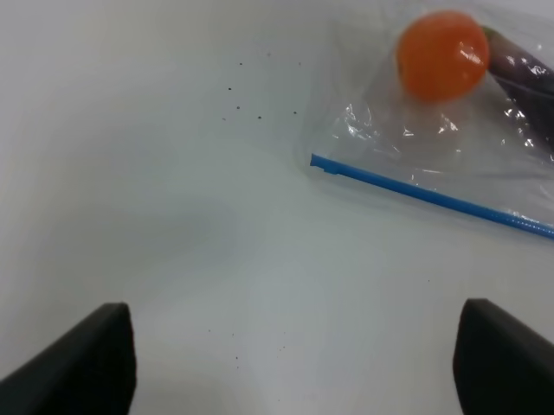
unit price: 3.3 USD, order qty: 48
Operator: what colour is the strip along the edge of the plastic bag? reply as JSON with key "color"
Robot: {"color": "blue"}
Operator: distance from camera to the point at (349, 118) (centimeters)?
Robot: About 47.0 cm
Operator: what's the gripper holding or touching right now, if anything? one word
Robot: Nothing
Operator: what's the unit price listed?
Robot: The unit price is 3.3 USD.
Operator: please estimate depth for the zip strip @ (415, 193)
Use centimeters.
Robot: About 42.2 cm
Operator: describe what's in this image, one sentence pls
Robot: A clear plastic bag with a blue strip along its edge, holding a round orange item and a dark item, lies on a white surface, with two dark gripper fingers at the bottom of the frame.
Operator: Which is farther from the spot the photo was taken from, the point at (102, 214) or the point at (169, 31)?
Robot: The point at (169, 31)
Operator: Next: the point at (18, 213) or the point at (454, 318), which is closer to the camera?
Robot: The point at (454, 318)
